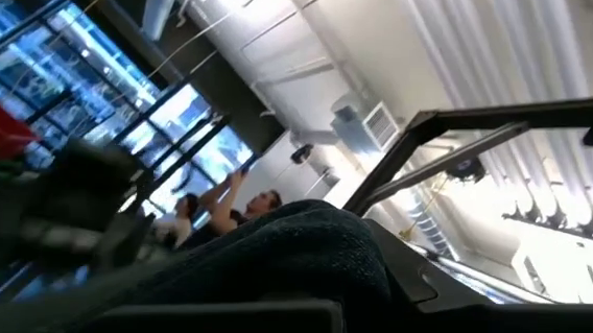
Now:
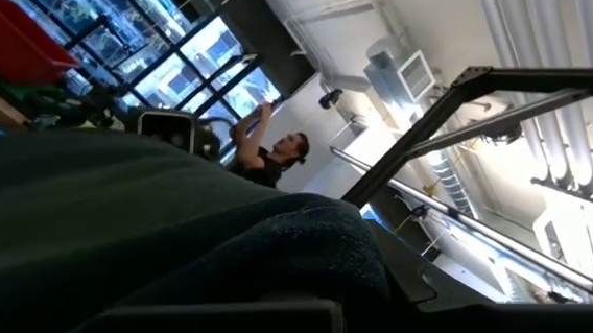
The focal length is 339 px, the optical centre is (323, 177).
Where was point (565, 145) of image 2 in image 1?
[527, 180]
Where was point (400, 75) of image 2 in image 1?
[365, 126]
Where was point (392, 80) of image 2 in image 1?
[358, 132]
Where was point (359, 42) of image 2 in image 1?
[324, 99]
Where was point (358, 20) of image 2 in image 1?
[321, 79]
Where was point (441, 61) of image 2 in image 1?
[402, 110]
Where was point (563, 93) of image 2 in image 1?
[505, 128]
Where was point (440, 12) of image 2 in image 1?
[395, 67]
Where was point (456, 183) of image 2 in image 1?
[433, 226]
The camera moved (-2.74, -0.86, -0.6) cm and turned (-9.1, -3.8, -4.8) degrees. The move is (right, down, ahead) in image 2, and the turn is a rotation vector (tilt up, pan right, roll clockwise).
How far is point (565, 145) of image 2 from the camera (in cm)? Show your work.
Same point in image 1: (527, 180)
Lens distortion: small
Without the rotation = (527, 180) rotated by (9.1, 3.8, 4.8) degrees = (562, 144)
Disparity in x = 562 - 565 = -3 px, too small to triangulate
Estimated depth: about 189.4 cm
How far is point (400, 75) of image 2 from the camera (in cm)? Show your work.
Same point in image 1: (365, 126)
Lens distortion: small
Without the rotation = (365, 126) rotated by (9.1, 3.8, 4.8) degrees = (397, 73)
Disparity in x = 397 - 400 = -3 px, too small to triangulate
Estimated depth: about 249.9 cm
